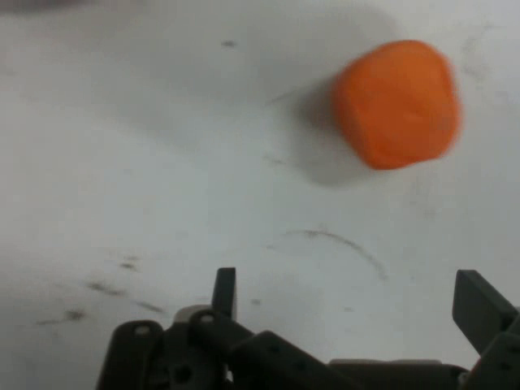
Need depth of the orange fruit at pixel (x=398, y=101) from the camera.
I'd estimate 9.4 in.

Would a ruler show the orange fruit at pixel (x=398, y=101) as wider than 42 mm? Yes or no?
yes

